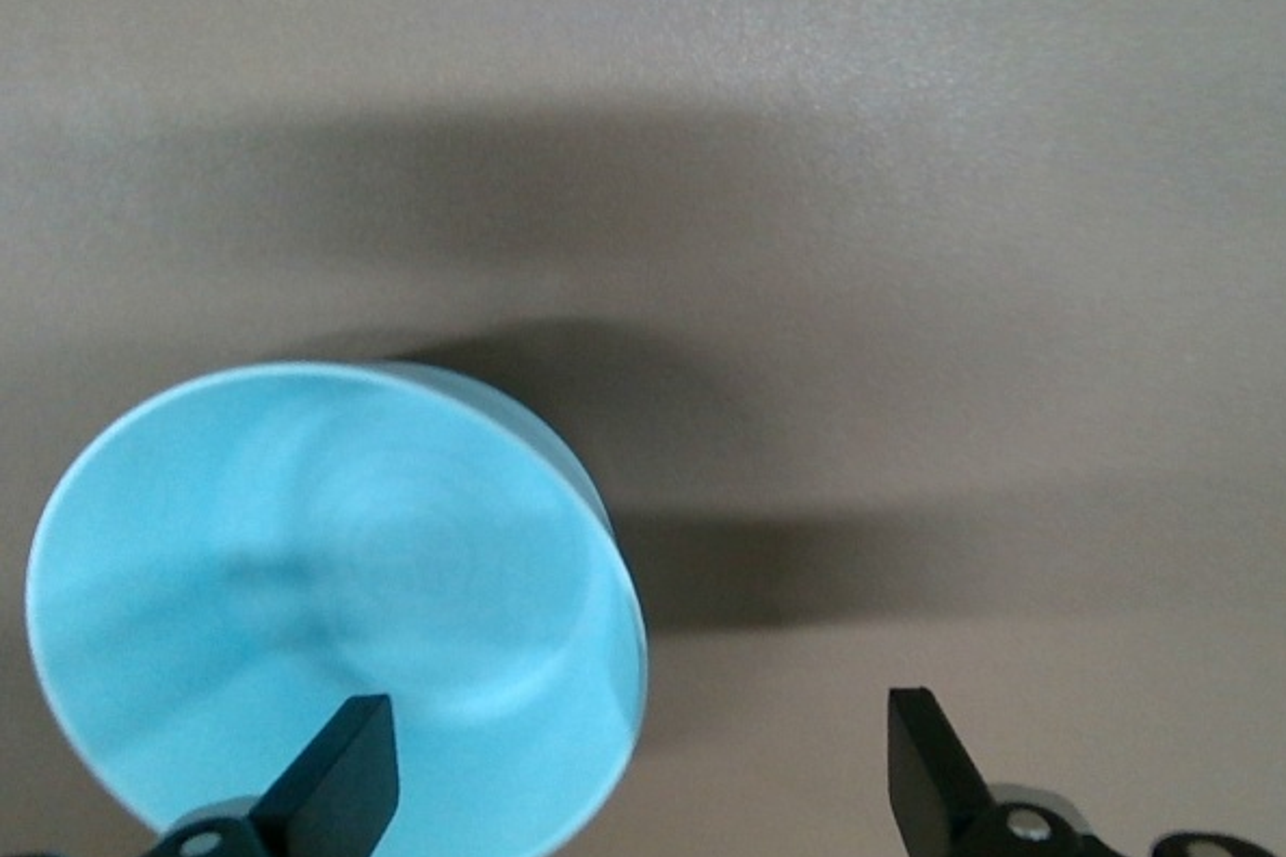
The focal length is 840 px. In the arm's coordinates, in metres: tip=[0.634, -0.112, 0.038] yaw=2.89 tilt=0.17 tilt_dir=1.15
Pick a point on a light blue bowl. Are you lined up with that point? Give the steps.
Light blue bowl: pixel (286, 539)
Spot straight below the gripper: (646, 679)
Offset right in the picture ~ -0.088 m
Offset up in the picture ~ 0.017 m
Picture right, in the arm's axes = (cos(yaw), sin(yaw)) = (cos(2.89), sin(2.89)) = (-0.969, 0.249)
Picture up, in the arm's axes = (-sin(yaw), cos(yaw)) = (-0.249, -0.969)
Move = offset right * picture right + offset up * picture up = -0.088 * (-0.969, 0.249) + 0.017 * (-0.249, -0.969) = (0.081, -0.038) m
Goal = tip + move = (0.634, -0.112) + (0.081, -0.038) = (0.715, -0.150) m
Distance to move = sqrt(0.081**2 + (-0.038)**2) = 0.089 m
Lined up (within 0.02 m)? 0.089 >= 0.02, so no
